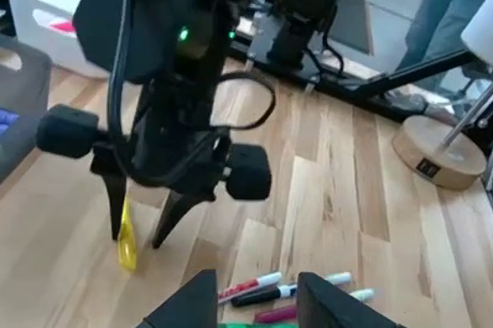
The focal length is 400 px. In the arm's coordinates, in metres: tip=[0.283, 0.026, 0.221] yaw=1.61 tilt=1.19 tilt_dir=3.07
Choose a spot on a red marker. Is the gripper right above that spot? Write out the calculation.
Red marker: pixel (268, 280)
Spot straight below the gripper: below the picture
Offset right in the picture: about 0.083 m
Offset up in the picture: about 0.175 m
Picture right, in the arm's axes = (cos(yaw), sin(yaw)) = (cos(1.61), sin(1.61)) = (-0.039, 0.999)
Picture up, in the arm's axes = (-sin(yaw), cos(yaw)) = (-0.999, -0.039)
Move = offset right * picture right + offset up * picture up = 0.083 * (-0.039, 0.999) + 0.175 * (-0.999, -0.039) = (-0.178, 0.076) m
Goal = tip + move = (0.283, 0.026) + (-0.178, 0.076) = (0.105, 0.102) m
Length of the move = sqrt((-0.178)^2 + 0.076^2) = 0.194 m
Lined up (within 0.02 m)? 0.194 >= 0.02, so no
